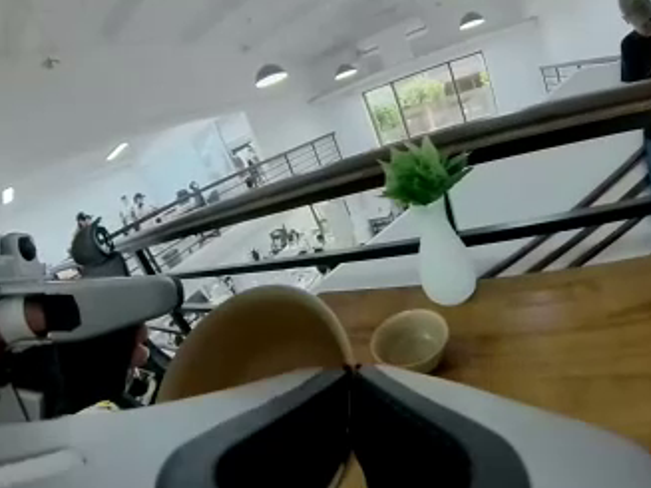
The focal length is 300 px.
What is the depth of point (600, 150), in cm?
168.8
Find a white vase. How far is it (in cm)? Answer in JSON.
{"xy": [448, 279], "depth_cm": 53.8}
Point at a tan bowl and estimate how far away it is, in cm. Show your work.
Position in the image: (413, 339)
Edge pixels: (377, 330), (445, 346)
Size in the image = √((445 − 377)² + (346 − 330)²) = 70 px
Real size ≈ 11.5 cm
Depth = focal length × real size ÷ size in the image = 300 × 11.5 ÷ 70 = 49.3 cm
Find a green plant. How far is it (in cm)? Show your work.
Position in the image: (423, 172)
Edge pixels: (416, 145), (434, 202)
Size in the image = √((434 − 416)² + (202 − 145)²) = 60 px
Real size ≈ 9.8 cm
Depth = focal length × real size ÷ size in the image = 300 × 9.8 ÷ 60 = 49.0 cm
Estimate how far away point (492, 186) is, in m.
2.112
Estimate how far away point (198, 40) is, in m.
4.516
